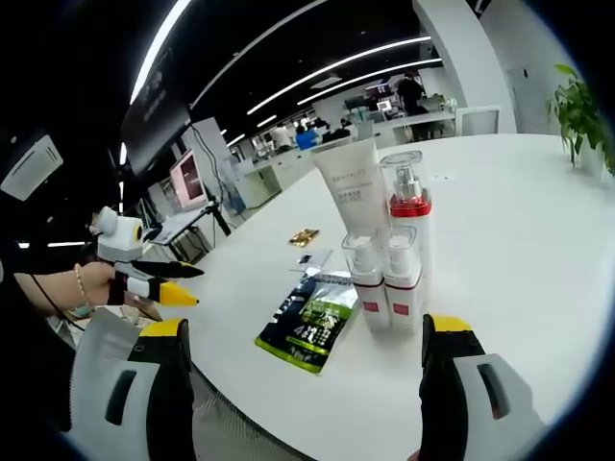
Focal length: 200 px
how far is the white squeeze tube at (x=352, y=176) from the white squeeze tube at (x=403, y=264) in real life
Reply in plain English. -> Straight line: 8.9 cm.
